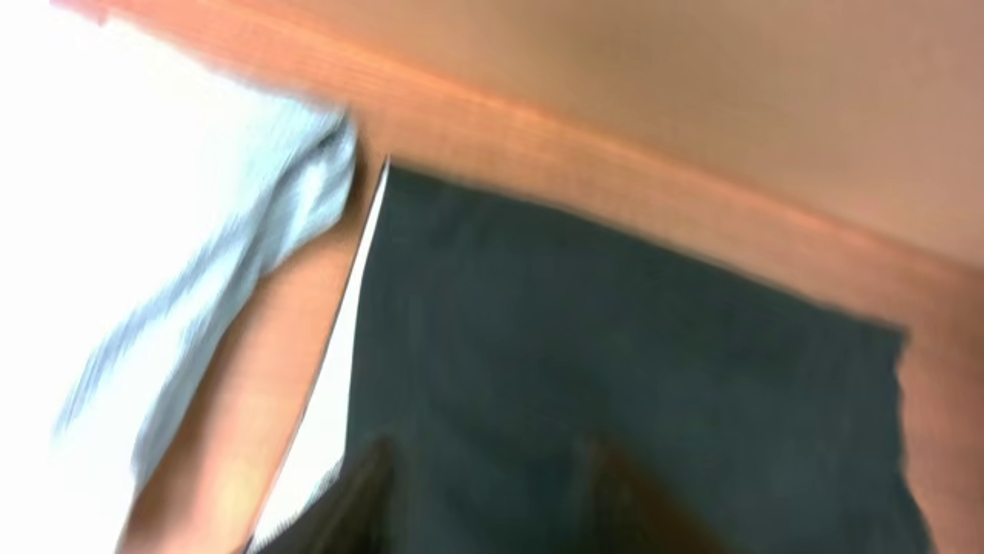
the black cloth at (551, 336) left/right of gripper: right
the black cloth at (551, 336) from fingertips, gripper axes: right by 4.2 cm, down by 12.2 cm, forward by 23.2 cm
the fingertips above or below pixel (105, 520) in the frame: above
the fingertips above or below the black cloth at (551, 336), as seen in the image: below
